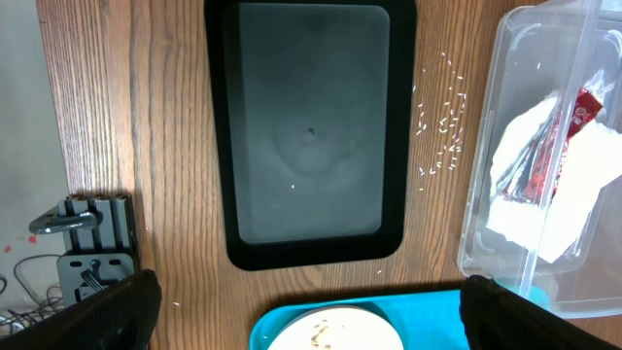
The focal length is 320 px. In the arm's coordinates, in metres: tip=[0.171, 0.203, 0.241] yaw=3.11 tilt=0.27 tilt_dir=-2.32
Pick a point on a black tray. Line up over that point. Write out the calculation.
Black tray: pixel (312, 58)
Going straight down, the gripper lands at: (269, 149)
Error right in the picture: about 0.044 m
Error up in the picture: about 0.091 m
Picture right, in the arm's axes = (cos(yaw), sin(yaw)) = (cos(3.11), sin(3.11)) = (-1.000, 0.032)
Picture up, in the arm's axes = (-sin(yaw), cos(yaw)) = (-0.032, -1.000)
Move = error right * picture right + error up * picture up = 0.044 * (-1.000, 0.032) + 0.091 * (-0.032, -1.000) = (-0.047, -0.090) m
New position = tip + move = (0.171, 0.203) + (-0.047, -0.090) = (0.124, 0.113) m
Distance to move = sqrt((-0.047)^2 + (-0.090)^2) = 0.102 m
Lined up before the move (within 0.02 m)? 0.102 >= 0.02, so no
